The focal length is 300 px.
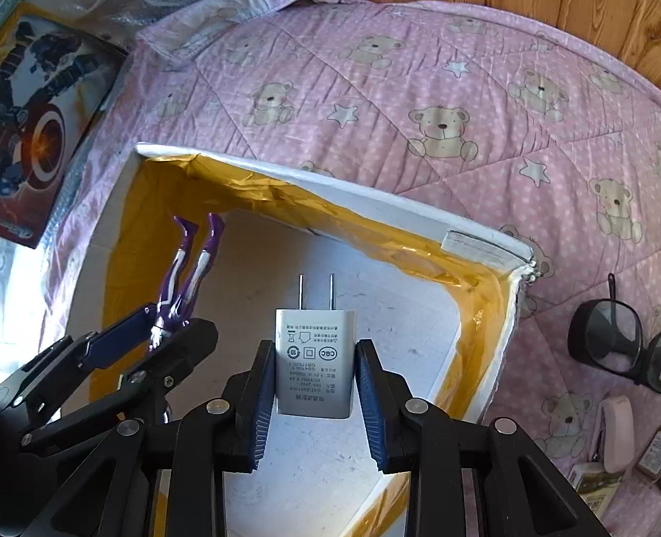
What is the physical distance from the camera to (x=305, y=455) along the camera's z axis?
20.8cm

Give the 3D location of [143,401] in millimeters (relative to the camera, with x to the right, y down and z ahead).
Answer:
(-68, 49, 87)

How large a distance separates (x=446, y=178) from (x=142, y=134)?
393 mm

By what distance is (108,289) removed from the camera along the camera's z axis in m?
0.178

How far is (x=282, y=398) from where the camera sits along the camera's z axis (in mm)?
107

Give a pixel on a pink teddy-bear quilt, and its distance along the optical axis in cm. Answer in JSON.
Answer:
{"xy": [415, 92], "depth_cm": 24.3}

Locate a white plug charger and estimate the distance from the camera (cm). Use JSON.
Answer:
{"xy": [314, 363], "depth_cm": 10.7}

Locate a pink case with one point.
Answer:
(616,430)

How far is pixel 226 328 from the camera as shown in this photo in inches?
9.68

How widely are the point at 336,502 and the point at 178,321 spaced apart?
0.190 meters

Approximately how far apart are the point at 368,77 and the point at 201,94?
22.4 centimetres

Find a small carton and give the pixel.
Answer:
(591, 482)

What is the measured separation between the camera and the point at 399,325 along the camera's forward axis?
210mm

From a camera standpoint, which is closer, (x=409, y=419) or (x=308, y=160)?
(x=409, y=419)

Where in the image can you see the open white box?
[366,201]

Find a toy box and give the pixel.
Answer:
(17,137)

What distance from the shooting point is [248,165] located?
12.5 cm

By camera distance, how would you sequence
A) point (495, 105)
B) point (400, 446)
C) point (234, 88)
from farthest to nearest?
point (234, 88) > point (495, 105) > point (400, 446)

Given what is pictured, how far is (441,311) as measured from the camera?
0.203 metres

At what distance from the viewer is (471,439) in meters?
0.068

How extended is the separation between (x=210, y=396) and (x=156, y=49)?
49.2 cm

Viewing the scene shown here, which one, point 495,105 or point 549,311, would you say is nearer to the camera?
point 549,311

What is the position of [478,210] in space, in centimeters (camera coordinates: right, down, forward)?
(11.4, -4.5, 21.0)
